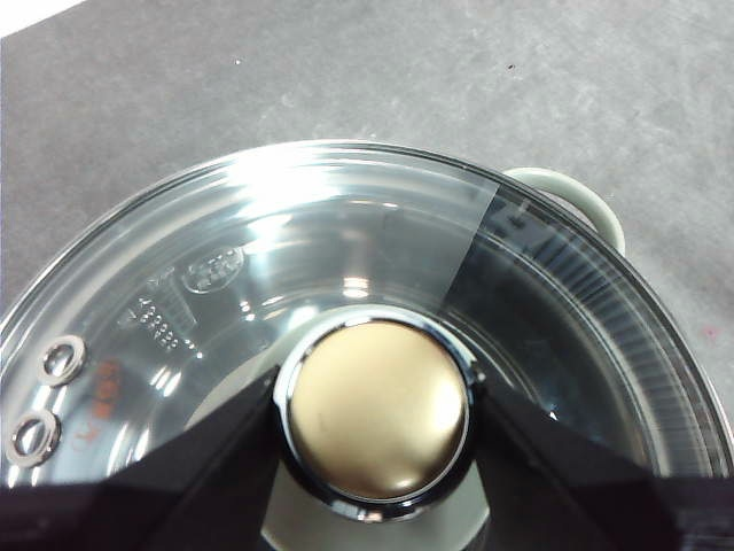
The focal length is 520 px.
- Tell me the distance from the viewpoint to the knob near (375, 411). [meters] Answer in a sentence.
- The z-distance from the camera to the knob near (375, 411) is 0.103 meters.
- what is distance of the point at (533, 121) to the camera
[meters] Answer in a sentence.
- By my estimate, the point at (533, 121) is 0.426 meters from the camera.
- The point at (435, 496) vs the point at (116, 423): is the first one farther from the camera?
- No.
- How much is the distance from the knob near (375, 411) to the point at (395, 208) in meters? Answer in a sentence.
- The estimated distance from the point at (395, 208) to the knob near (375, 411) is 0.136 meters.
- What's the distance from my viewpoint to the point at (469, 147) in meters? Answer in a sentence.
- The point at (469, 147) sits 0.408 meters from the camera.
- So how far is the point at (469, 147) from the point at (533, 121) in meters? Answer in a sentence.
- As the crow flies, the point at (469, 147) to the point at (533, 121) is 0.063 meters.
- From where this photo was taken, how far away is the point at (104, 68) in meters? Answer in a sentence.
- From the lens, the point at (104, 68) is about 0.414 meters away.
